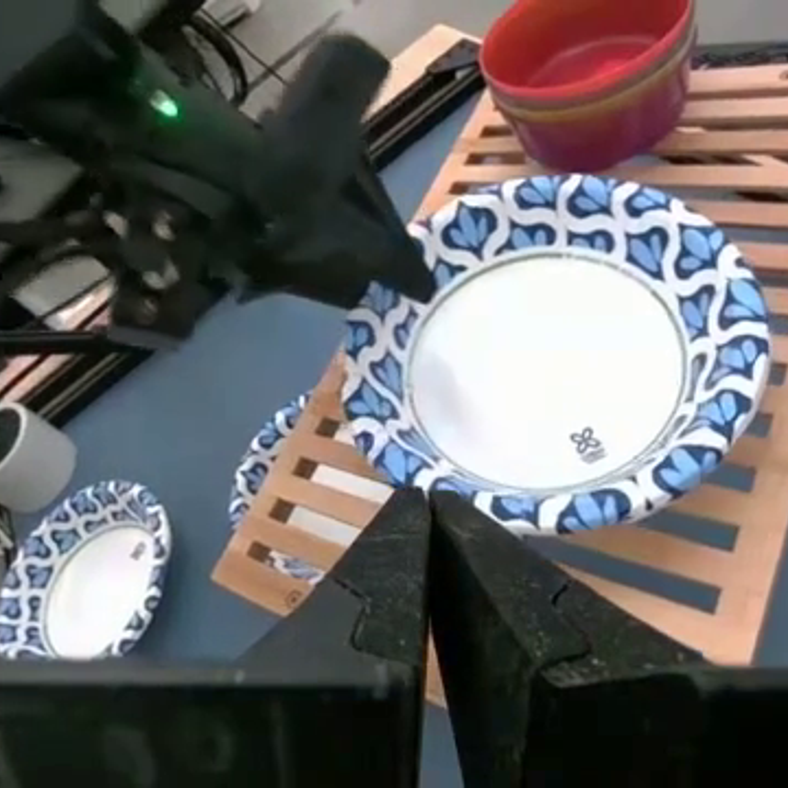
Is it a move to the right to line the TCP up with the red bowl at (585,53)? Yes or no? Yes.
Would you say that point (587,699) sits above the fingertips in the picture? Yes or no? No.
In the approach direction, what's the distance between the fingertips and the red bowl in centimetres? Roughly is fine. 41
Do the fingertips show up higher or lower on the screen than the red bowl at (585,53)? Lower.
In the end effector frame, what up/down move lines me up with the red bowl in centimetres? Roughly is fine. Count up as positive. +10
